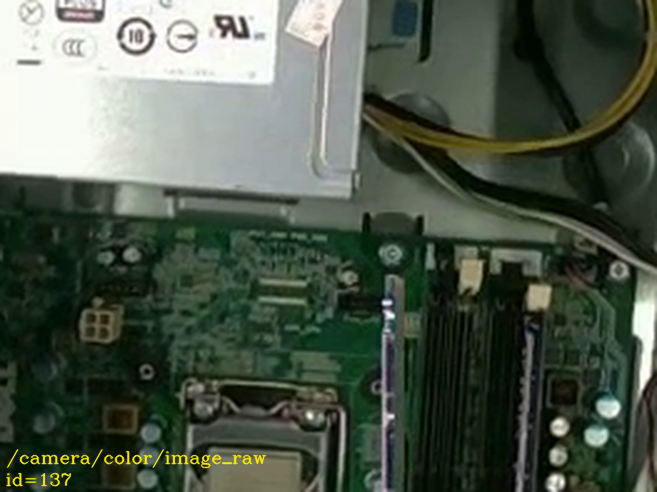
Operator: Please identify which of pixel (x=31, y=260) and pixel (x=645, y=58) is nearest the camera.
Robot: pixel (x=645, y=58)
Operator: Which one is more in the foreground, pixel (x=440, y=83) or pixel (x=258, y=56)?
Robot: pixel (x=258, y=56)
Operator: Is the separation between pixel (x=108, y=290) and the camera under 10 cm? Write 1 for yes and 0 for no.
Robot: 0
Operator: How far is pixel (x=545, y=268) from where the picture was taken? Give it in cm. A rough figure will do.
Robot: 32
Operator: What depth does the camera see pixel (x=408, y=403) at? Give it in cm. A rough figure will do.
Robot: 32
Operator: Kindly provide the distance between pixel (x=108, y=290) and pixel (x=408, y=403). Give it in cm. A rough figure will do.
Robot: 10
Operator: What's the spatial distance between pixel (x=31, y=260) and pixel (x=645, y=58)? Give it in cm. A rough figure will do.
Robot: 20
